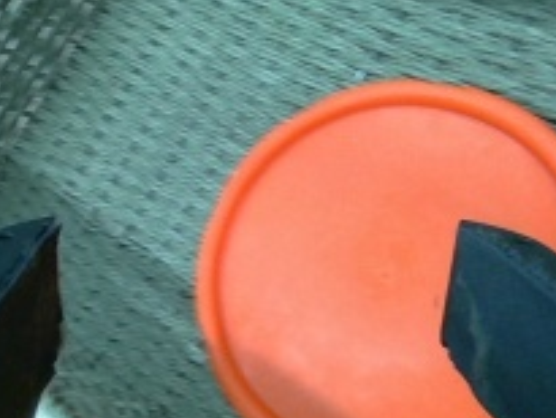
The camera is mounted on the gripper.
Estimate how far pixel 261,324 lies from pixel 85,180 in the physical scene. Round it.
approx. 0.15 m
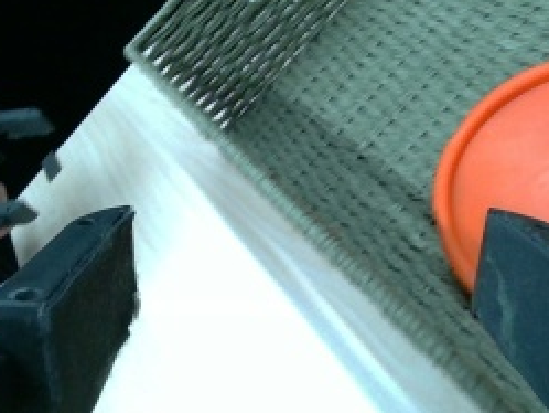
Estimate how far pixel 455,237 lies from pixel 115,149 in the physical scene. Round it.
approx. 0.38 m
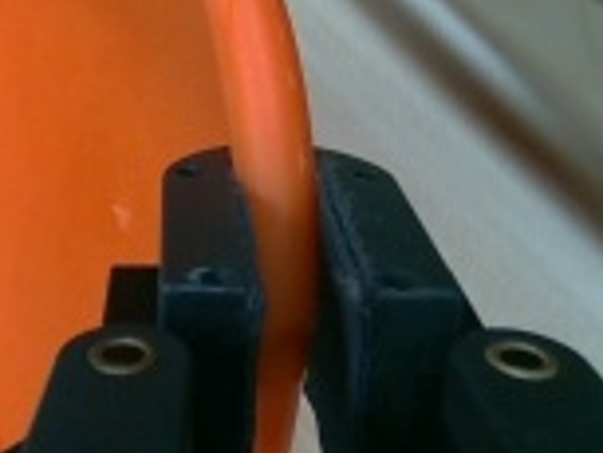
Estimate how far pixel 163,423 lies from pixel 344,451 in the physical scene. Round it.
approx. 0.02 m
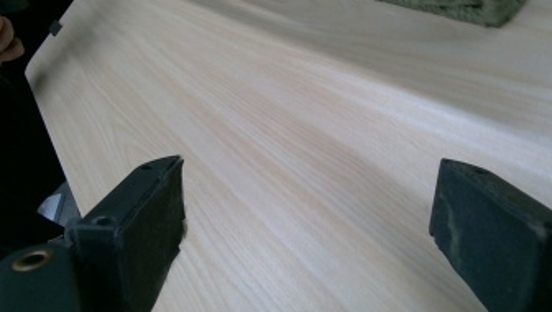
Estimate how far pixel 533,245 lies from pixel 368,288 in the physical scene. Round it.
approx. 0.09 m
